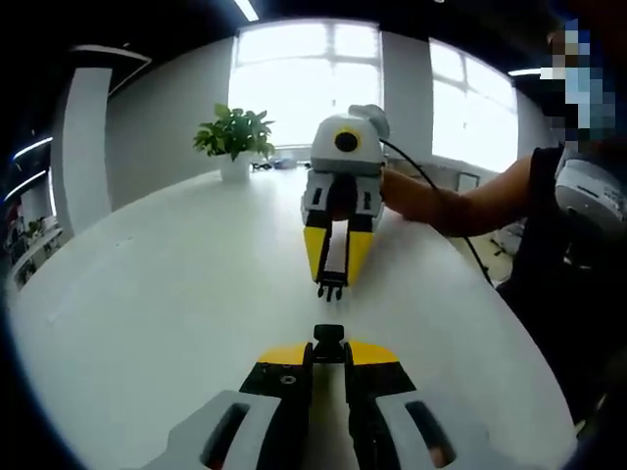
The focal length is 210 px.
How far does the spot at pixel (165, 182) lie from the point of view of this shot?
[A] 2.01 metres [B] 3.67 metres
[A] 2.01 metres

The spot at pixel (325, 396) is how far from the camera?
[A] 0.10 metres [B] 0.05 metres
[A] 0.10 metres

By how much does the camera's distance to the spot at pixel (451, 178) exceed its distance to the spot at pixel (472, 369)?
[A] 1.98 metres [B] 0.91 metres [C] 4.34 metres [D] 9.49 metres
[A] 1.98 metres

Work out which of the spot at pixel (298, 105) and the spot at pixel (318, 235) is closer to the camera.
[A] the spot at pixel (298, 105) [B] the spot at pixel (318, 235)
[B] the spot at pixel (318, 235)

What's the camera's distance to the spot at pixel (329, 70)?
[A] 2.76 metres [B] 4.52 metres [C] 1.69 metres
[C] 1.69 metres

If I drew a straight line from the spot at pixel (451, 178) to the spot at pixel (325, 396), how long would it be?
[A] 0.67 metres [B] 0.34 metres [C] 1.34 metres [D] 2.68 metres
[D] 2.68 metres

